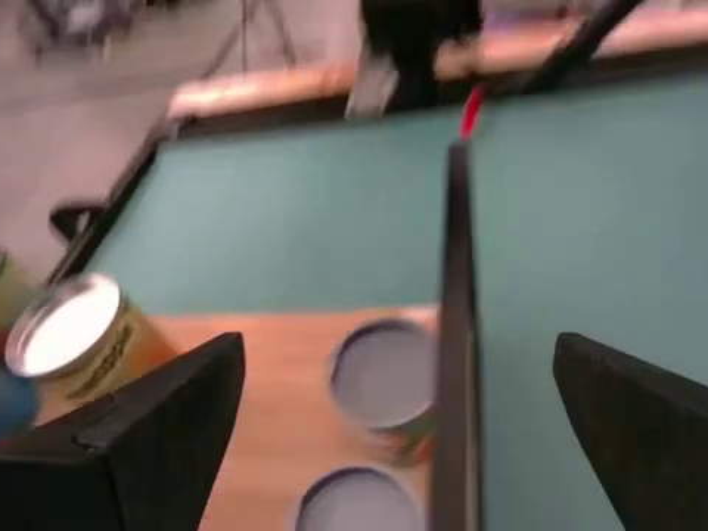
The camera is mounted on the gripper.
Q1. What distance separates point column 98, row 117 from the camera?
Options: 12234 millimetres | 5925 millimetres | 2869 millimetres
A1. 2869 millimetres

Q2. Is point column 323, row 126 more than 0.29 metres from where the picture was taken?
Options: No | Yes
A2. Yes

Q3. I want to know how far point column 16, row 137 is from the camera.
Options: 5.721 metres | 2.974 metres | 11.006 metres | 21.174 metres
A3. 2.974 metres

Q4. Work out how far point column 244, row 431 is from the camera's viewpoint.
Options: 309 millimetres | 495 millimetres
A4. 309 millimetres

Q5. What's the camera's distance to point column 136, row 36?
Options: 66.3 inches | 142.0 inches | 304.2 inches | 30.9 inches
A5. 142.0 inches

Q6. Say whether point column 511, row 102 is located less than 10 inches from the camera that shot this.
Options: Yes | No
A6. No

